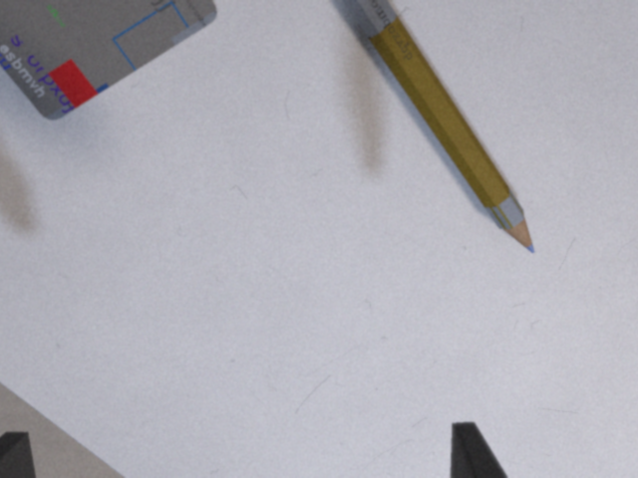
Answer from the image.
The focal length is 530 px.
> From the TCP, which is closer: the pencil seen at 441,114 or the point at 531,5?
the pencil seen at 441,114
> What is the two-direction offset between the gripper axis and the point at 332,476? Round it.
right by 2 cm and down by 6 cm
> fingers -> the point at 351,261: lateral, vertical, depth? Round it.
right by 2 cm, up by 3 cm and forward by 6 cm
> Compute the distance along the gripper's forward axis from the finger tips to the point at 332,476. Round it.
approx. 8 cm
